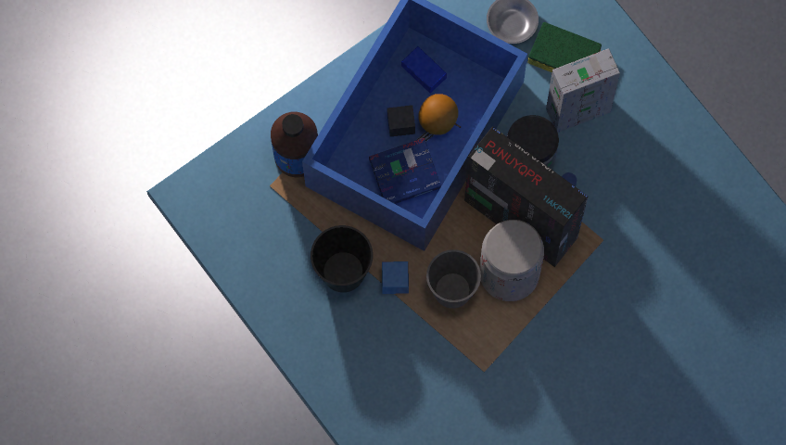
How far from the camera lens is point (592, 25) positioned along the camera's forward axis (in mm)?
3597

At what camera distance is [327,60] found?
4498 millimetres

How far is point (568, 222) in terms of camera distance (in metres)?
3.304

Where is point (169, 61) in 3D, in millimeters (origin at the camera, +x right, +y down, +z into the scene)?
(-418, -301, 4499)

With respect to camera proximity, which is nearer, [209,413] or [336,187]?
[336,187]

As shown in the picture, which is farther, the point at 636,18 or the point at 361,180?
the point at 636,18

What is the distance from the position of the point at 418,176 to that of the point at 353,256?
0.489ft

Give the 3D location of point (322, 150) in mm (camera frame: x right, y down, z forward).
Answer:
(-102, -103, 3450)

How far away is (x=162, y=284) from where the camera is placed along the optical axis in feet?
14.367

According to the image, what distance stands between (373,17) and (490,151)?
4.100 ft

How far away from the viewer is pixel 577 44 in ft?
11.675

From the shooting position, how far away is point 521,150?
10.885 feet

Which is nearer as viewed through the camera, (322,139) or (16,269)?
(322,139)

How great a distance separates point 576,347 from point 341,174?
42.7 centimetres

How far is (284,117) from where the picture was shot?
3439 millimetres

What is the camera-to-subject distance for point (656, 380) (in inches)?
135.66

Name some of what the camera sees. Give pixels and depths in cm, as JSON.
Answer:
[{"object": "cube", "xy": [395, 277], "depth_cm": 344.9}, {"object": "cup", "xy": [341, 257], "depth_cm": 349.3}]

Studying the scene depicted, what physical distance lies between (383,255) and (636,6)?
3.997 ft
